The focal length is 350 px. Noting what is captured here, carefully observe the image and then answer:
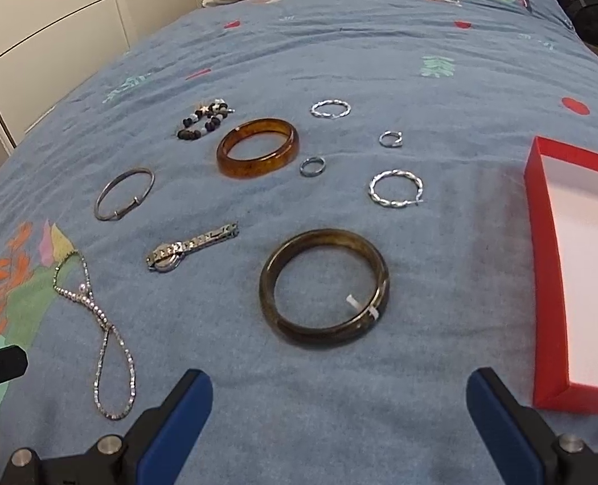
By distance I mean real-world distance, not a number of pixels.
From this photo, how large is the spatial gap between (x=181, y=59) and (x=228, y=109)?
1.057 feet

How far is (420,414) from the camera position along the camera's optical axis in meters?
0.145

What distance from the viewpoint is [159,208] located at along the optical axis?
0.284 m

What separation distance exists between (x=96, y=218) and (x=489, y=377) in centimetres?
33.5

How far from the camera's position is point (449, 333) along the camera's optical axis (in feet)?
0.550

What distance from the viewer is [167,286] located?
0.759 feet

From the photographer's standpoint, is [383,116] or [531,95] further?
[531,95]

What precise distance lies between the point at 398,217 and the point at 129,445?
0.204 m

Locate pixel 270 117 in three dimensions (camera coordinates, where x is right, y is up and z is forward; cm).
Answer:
(-3.1, 13.0, 34.6)

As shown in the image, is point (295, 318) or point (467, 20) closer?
point (295, 318)

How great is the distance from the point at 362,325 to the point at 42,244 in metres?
0.327

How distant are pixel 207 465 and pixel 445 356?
13.6 centimetres

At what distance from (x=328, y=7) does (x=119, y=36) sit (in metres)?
0.987

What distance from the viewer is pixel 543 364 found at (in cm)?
13.5

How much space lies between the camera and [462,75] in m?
0.395

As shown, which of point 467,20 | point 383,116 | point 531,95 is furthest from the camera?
point 467,20

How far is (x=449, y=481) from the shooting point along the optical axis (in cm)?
12.2

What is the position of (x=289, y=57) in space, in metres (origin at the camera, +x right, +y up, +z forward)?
(-0.022, 0.285, 0.483)

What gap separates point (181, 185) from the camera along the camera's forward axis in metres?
0.299

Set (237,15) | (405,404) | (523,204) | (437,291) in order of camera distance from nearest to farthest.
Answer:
1. (405,404)
2. (437,291)
3. (523,204)
4. (237,15)

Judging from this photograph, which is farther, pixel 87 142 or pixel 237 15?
pixel 237 15

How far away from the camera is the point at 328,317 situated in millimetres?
190

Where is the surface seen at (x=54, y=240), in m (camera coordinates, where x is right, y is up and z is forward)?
(-0.250, 0.009, 0.293)
